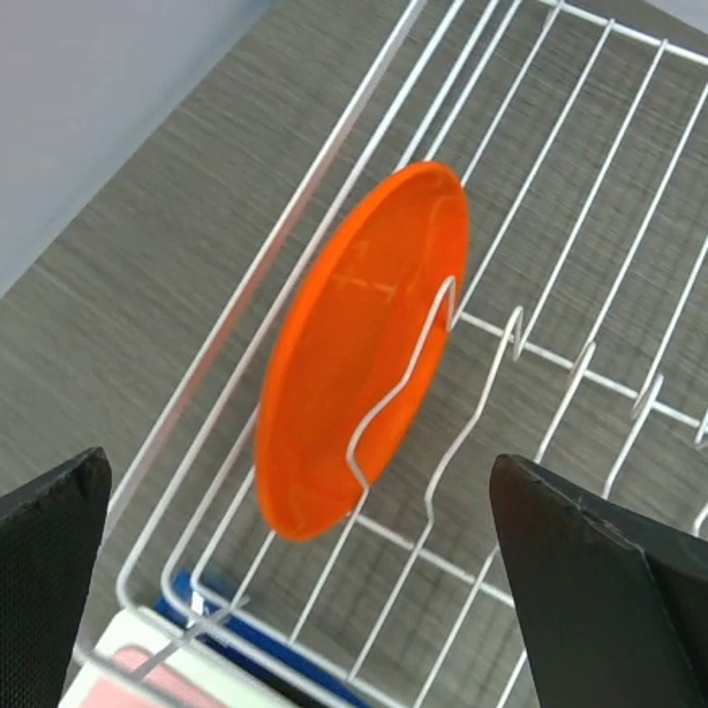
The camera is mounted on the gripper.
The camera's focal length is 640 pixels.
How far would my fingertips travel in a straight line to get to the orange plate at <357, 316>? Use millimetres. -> 104 millimetres
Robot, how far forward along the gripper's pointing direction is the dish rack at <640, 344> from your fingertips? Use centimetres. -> 14 centimetres
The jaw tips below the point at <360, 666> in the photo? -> no
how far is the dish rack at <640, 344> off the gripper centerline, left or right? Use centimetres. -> right 16 centimetres
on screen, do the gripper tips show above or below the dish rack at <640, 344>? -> below
